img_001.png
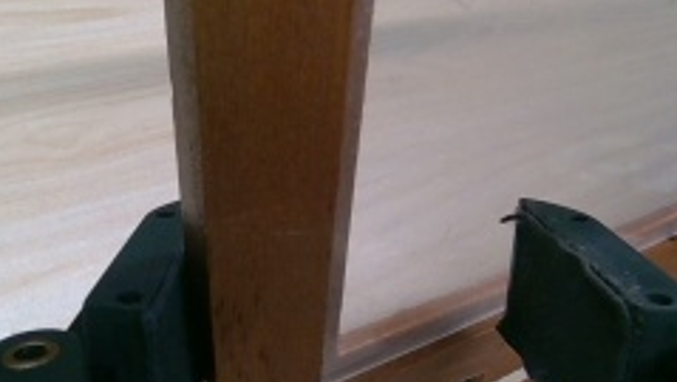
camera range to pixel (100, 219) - 18.4cm
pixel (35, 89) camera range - 21.0cm
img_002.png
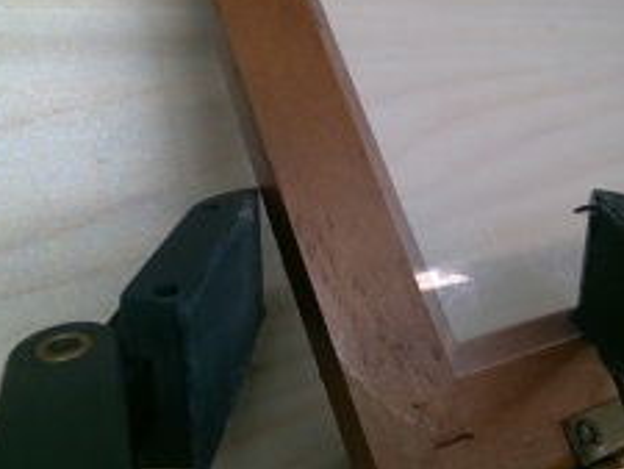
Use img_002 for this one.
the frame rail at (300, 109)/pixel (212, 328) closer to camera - Pixel (212, 328)
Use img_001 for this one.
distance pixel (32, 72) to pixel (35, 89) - 0.9cm
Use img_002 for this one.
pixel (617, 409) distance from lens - 8.8cm
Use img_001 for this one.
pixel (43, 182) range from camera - 18.7cm
